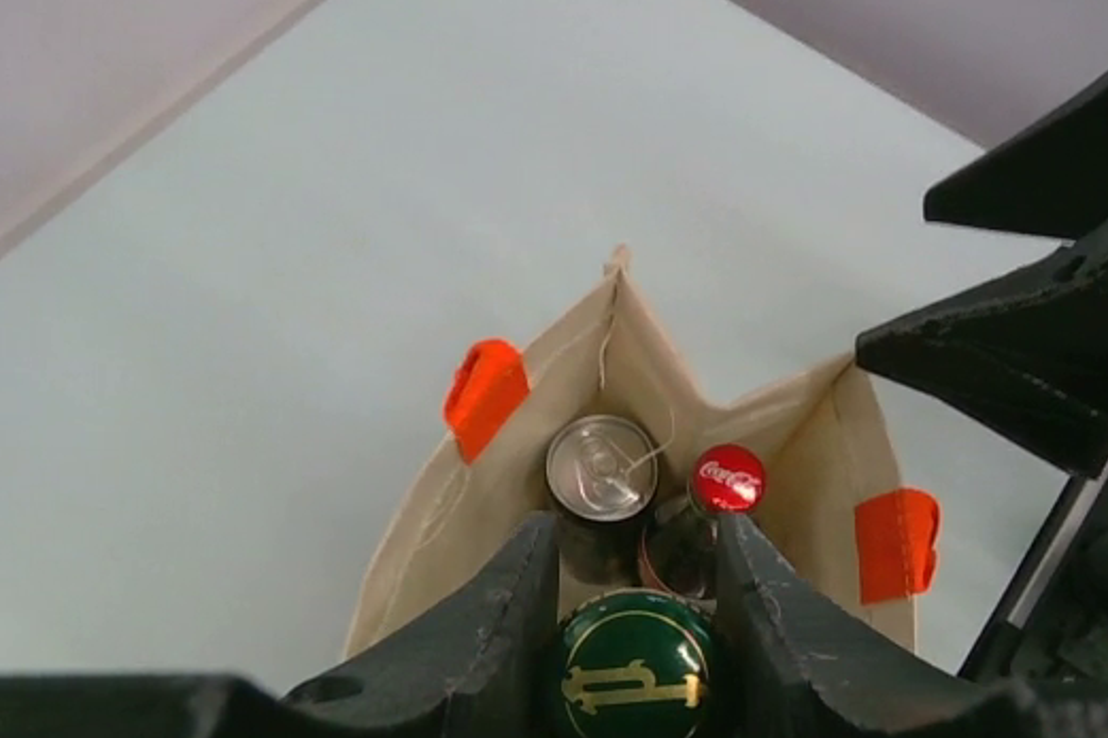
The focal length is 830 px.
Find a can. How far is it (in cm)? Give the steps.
Pixel: (602, 468)
Edge pixels: (551, 499), (651, 499)
Apparent size = 651 - 551 = 100 px
Physical size: about 4.8 cm
Depth = focal length * physical size / apparent size = 830 * 4.8 / 100 = 39.8 cm
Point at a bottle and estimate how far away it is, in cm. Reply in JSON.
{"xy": [677, 551], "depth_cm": 36.9}
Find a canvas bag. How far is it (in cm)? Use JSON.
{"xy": [838, 511], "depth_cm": 33.7}
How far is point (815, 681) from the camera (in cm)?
7.5
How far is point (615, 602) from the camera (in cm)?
10.8
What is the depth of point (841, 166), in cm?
65.1
